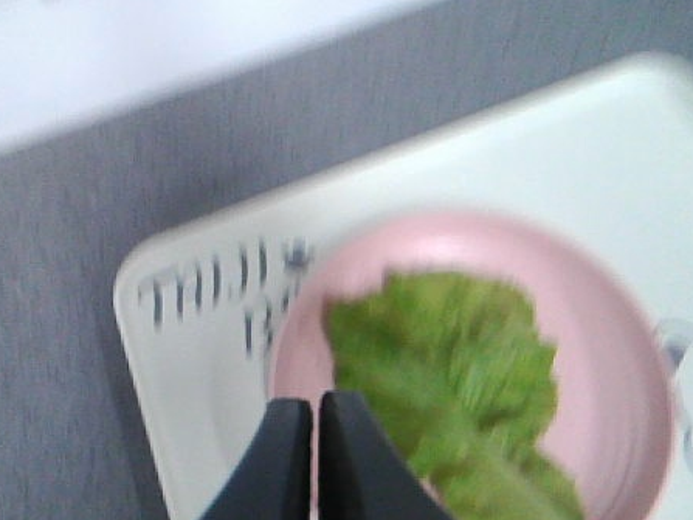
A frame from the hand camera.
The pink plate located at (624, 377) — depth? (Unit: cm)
40.1
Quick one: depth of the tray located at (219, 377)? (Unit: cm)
42.0
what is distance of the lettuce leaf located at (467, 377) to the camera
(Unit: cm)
38.7
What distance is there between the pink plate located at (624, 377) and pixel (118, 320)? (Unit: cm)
27.7
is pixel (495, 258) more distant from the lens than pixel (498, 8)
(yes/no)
No
